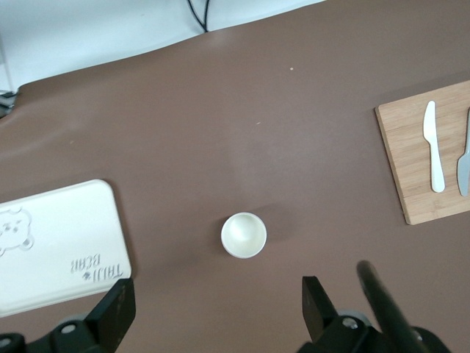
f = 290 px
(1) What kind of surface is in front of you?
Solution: The objects are on a plain brown tabletop or covering.
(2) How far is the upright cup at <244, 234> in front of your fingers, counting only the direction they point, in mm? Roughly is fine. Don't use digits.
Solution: Three hundred twenty-seven millimetres
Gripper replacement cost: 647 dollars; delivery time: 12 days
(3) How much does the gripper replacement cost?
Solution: 647 dollars
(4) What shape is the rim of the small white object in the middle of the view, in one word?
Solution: Round
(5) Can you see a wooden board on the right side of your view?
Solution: Yes, there is a wooden board on the right.
